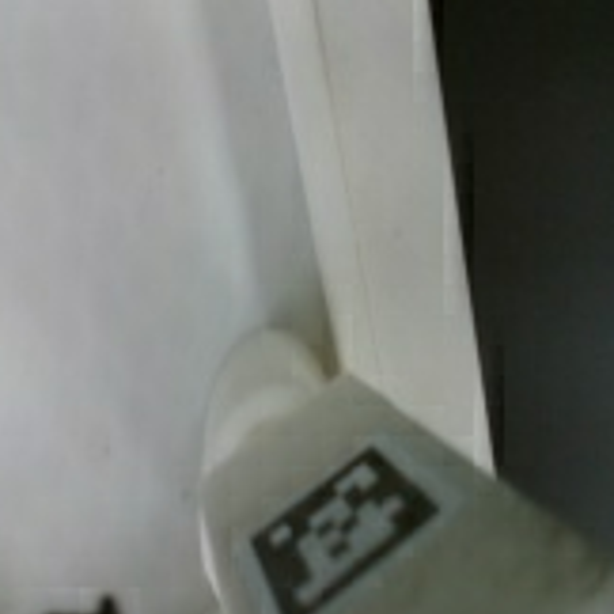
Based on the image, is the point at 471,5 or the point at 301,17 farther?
the point at 471,5

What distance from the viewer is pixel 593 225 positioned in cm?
15.6

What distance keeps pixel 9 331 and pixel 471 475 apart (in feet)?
0.366

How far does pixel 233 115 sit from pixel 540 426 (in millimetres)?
93

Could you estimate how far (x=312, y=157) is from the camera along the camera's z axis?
11.7cm

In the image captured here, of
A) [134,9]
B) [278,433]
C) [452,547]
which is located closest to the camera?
[452,547]

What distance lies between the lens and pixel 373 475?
80 millimetres

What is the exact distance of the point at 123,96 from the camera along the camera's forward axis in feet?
0.445

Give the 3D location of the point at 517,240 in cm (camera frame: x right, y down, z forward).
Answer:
(5.3, -0.9, 15.4)

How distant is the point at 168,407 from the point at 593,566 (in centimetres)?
10.6

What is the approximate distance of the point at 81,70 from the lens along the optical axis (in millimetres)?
134

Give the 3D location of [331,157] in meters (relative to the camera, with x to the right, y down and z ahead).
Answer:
(0.005, -0.016, 0.118)

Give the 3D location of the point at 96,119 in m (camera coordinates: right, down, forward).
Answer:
(-0.047, -0.024, 0.135)

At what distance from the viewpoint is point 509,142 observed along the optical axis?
0.492 ft

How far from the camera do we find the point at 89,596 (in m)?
0.149

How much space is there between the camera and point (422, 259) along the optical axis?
0.122 metres

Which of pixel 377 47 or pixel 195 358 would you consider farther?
pixel 195 358

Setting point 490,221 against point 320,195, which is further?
point 490,221

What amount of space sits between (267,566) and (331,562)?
0.035 ft

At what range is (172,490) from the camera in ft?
0.488

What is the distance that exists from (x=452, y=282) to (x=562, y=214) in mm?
48

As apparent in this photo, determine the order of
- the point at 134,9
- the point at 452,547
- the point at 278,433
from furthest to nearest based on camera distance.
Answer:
the point at 134,9 > the point at 278,433 > the point at 452,547
